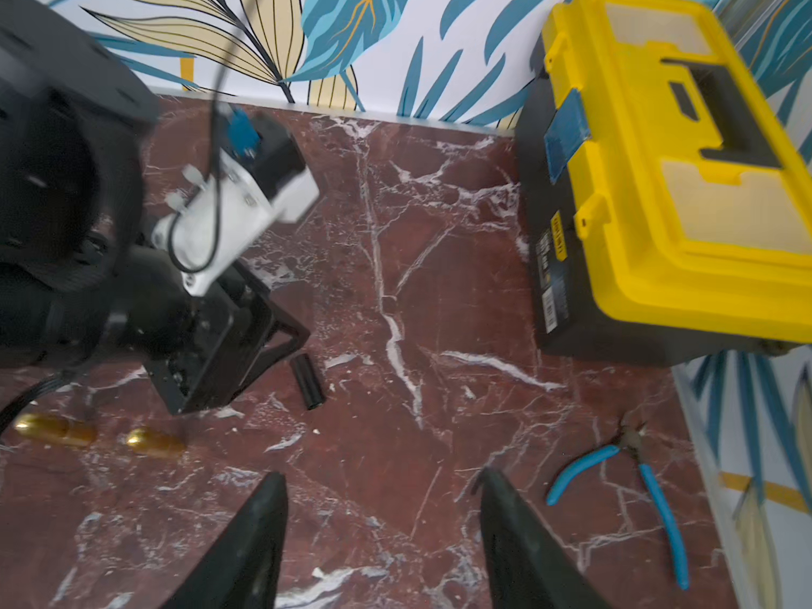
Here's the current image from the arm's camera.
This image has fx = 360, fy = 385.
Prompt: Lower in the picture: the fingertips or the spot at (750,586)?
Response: The spot at (750,586).

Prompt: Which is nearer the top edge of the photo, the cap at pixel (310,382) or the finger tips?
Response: The cap at pixel (310,382).

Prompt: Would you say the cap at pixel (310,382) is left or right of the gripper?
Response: Left.

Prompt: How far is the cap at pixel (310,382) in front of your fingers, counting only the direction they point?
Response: 0.215 metres.

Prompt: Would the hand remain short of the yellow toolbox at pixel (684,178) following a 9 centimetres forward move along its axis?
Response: Yes.

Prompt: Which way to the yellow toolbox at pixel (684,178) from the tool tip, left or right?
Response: Right.

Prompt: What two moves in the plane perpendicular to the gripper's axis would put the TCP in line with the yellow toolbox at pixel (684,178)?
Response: 0.223 metres right; 0.033 metres up.

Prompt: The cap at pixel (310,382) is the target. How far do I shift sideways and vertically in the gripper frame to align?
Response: 0.072 metres left; 0.153 metres down.

